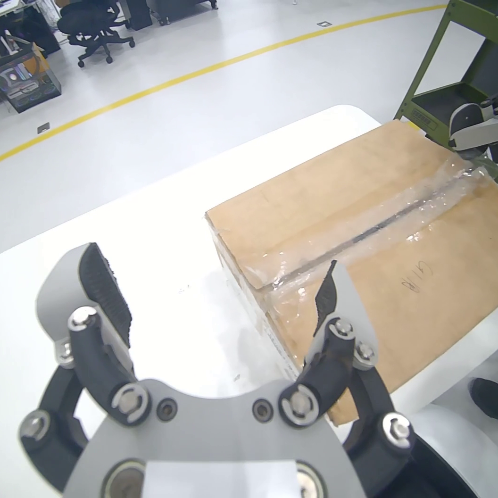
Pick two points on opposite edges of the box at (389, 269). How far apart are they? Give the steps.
Actual size ≈ 25.1 cm
Edge pixels: (326, 152), (437, 356)
Apparent size = √((437 − 326)² + (356 − 152)²) = 232 px
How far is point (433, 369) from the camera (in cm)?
30.2
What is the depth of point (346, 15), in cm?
212.5
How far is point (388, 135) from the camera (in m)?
0.291
